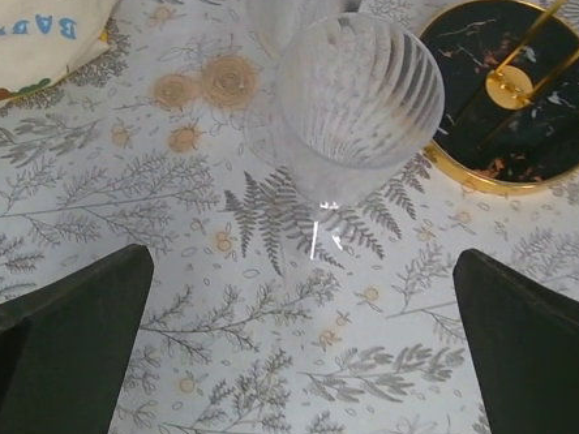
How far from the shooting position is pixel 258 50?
1.266 ft

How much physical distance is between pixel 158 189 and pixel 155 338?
3.98 inches

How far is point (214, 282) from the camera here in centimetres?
34.7

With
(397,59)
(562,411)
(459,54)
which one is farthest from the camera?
(459,54)

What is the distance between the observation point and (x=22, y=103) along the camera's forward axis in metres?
0.37

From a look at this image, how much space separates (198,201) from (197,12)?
0.501ft

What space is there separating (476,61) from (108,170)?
279 mm

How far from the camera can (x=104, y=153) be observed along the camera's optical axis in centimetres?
36.5

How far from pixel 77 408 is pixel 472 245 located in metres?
0.30

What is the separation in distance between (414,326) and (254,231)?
12.7cm

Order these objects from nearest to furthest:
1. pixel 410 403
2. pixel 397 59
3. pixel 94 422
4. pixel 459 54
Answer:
pixel 94 422 < pixel 397 59 < pixel 410 403 < pixel 459 54

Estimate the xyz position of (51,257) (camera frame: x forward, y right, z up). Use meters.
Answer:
(0.347, -0.160, -0.027)

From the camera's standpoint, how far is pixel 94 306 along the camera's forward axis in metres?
0.12

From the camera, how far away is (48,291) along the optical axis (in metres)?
0.11

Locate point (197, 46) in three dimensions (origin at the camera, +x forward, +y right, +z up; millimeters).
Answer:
(385, -70, 131)

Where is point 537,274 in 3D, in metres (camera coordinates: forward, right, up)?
(0.353, 0.176, -0.041)

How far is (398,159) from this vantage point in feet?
0.53

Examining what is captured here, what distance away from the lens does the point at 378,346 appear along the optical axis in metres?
0.34

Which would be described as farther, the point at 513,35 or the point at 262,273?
the point at 513,35

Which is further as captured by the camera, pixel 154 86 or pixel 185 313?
pixel 154 86

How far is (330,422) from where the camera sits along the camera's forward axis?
0.33 metres

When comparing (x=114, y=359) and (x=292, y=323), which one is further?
(x=292, y=323)
